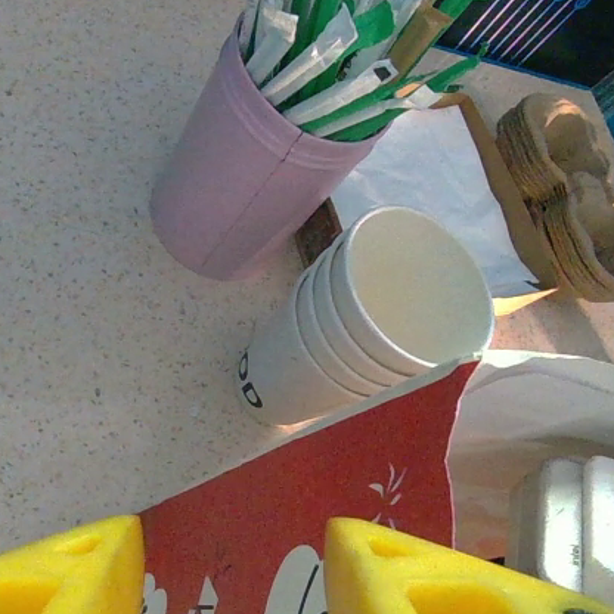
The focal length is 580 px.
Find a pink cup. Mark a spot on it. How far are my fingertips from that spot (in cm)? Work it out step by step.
Where the fingertips would meet: pixel (233, 548), depth ≈ 9.3 cm
Pink cup: pixel (235, 191), depth ≈ 34.1 cm
Forward = object depth − fingertip depth = 34.1 − 9.3 = 24.8 cm
Right of the fingertips ≈ 0.5 cm
Down from the fingertips ≈ -12.1 cm
Total distance = √(forward² + right² + down²) = √(24.8² + 0.5² + (-12.1)²) = 27.6 cm
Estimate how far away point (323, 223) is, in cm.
43.1
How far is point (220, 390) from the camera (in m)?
0.393
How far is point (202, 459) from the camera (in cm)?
36.9
